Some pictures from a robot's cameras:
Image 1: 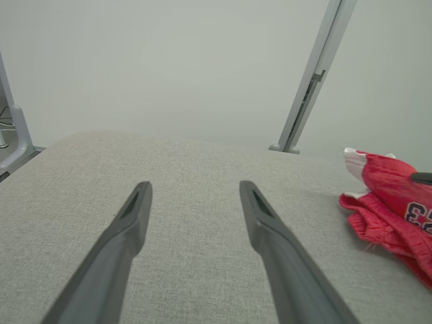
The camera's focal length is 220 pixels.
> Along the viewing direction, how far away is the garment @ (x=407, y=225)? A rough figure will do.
about 235 millimeters
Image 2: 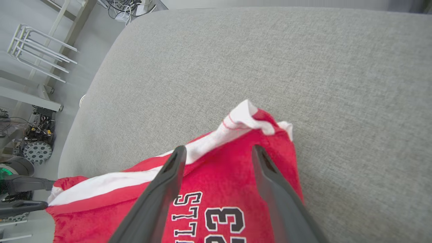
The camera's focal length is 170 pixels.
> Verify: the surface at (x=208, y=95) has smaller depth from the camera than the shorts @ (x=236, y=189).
nope
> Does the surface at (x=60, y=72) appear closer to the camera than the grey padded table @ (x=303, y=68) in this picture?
nope
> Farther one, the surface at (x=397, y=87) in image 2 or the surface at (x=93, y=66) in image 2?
the surface at (x=93, y=66) in image 2
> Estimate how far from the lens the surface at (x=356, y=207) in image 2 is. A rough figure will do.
about 96 millimeters
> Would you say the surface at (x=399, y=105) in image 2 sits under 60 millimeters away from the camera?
nope
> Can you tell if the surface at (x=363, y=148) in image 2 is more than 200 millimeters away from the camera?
nope
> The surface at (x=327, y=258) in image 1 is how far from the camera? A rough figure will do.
about 235 millimeters
